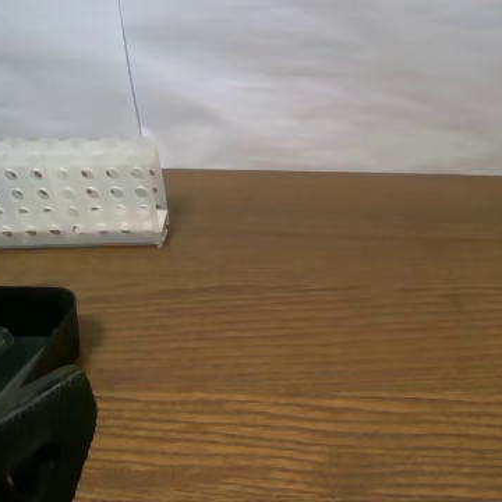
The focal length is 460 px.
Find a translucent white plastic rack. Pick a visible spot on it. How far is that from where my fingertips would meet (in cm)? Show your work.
Where the fingertips would meet: pixel (317, 391), depth: about 9.8 cm
Translucent white plastic rack: pixel (46, 193), depth: about 42.0 cm
Forward = object depth - fingertip depth = 42.0 - 9.8 = 32.2 cm
Right of the fingertips: about -25.0 cm
Down from the fingertips: about -8.7 cm
Distance = sqrt(forward^2 + right^2 + down^2) = sqrt(32.2^2 + (-25.0)^2 + (-8.7)^2) = 41.7 cm
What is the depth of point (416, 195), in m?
0.572
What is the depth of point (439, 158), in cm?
62.5
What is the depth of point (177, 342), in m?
0.345
